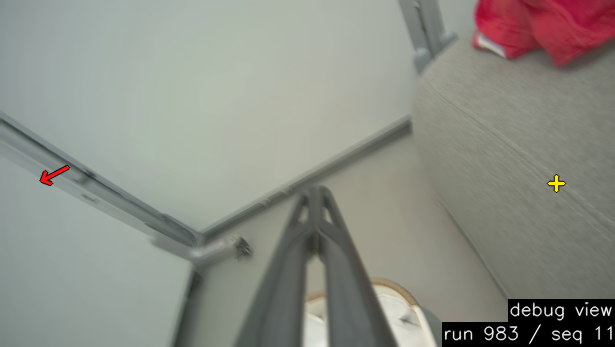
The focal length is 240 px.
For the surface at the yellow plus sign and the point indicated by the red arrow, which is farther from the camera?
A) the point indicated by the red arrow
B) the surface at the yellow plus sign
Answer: A
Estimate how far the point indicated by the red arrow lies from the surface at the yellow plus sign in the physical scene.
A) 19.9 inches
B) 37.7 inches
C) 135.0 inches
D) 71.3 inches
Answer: B
